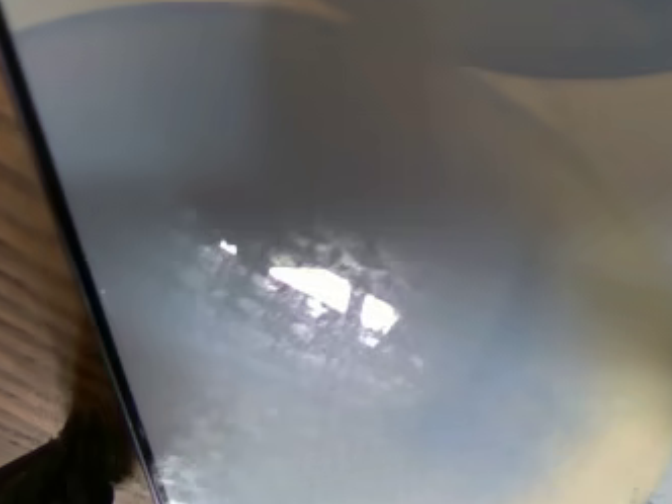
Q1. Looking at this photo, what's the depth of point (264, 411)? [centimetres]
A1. 9.1 centimetres

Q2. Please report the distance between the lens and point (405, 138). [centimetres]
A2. 6.8 centimetres

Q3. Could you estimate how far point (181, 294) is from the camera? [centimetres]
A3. 8.3 centimetres

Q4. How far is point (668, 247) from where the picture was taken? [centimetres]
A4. 7.1 centimetres

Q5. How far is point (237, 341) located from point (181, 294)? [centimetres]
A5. 0.9 centimetres

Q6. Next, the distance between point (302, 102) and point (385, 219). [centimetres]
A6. 1.6 centimetres

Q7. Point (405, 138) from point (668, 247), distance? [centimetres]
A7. 3.3 centimetres

